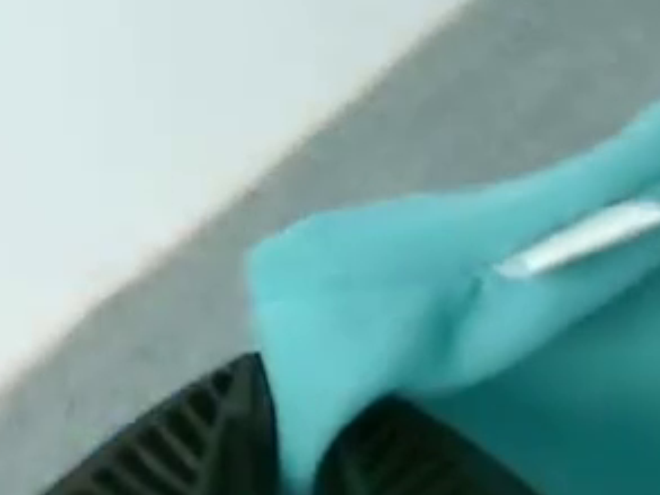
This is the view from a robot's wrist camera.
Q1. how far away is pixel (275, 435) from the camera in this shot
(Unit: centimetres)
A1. Relative to the camera, pixel (275, 435) sits at a depth of 12.6 centimetres.

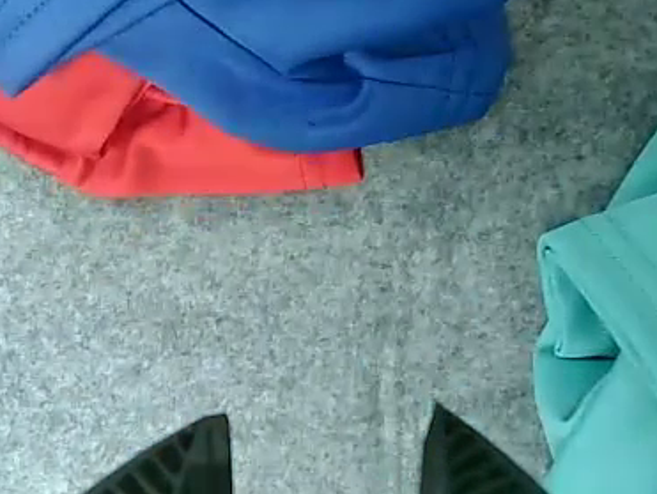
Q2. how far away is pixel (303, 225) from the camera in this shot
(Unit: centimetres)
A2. Relative to the camera, pixel (303, 225) sits at a depth of 24.9 centimetres.

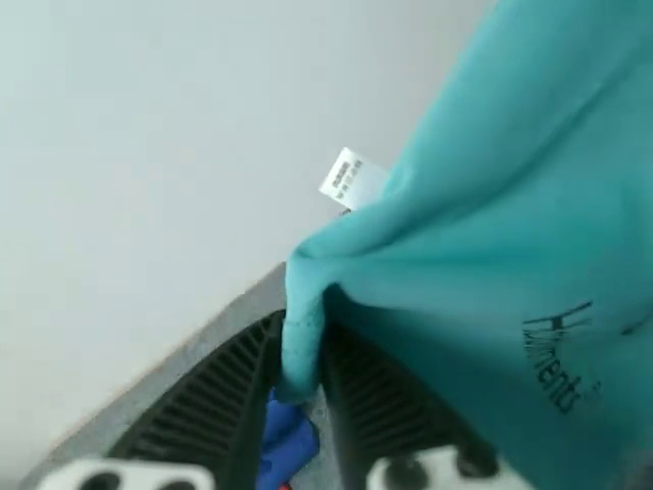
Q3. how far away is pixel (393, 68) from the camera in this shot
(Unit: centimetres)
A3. Relative to the camera, pixel (393, 68) sits at a depth of 58.0 centimetres.

